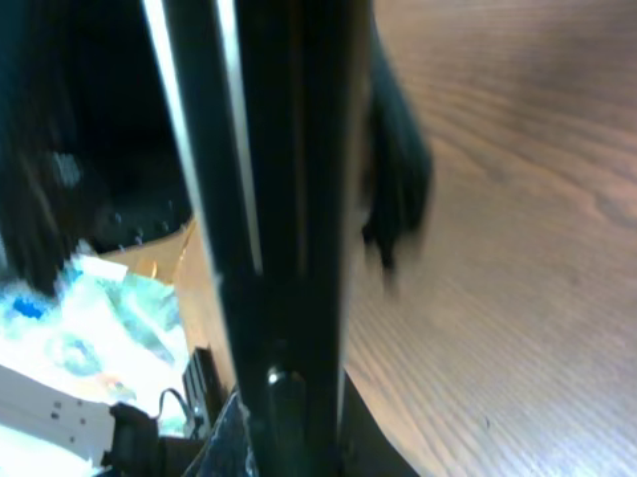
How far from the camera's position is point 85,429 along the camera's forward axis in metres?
0.398

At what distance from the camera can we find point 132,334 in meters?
1.022

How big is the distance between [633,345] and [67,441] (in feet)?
1.435

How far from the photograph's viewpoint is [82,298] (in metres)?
0.946

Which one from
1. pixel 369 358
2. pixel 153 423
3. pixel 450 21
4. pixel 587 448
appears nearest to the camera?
pixel 587 448

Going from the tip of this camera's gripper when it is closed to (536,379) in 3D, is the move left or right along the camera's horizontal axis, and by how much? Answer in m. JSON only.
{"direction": "right", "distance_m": 0.129}

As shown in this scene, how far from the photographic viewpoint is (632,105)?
253 millimetres

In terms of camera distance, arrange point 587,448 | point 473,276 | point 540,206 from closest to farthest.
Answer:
point 587,448
point 540,206
point 473,276

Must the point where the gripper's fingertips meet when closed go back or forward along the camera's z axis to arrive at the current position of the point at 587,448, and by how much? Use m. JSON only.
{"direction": "forward", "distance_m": 0.126}

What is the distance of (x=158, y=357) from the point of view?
1.071m

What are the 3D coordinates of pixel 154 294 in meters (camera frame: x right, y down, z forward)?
(-0.396, 0.136, 1.009)

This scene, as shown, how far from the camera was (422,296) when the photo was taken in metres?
0.339

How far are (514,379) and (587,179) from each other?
0.405 ft

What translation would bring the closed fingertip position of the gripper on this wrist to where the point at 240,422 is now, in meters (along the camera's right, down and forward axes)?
(-0.004, -0.005, -0.027)

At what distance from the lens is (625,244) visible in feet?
0.770

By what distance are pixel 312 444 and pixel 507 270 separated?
25.4 cm

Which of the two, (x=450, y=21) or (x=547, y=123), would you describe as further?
(x=450, y=21)

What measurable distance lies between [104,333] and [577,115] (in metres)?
1.030

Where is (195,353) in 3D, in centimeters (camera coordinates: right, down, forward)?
(-19.4, 18.0, 66.3)

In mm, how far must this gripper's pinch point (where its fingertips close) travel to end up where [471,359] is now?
224

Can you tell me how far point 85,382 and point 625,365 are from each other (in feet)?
3.666

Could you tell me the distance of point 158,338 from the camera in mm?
1054

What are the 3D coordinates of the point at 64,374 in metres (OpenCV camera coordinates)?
(-0.615, 0.330, 0.988)

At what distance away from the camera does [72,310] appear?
3.103ft

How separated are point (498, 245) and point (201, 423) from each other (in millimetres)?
424

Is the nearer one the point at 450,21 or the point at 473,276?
the point at 473,276

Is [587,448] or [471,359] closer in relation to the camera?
[587,448]
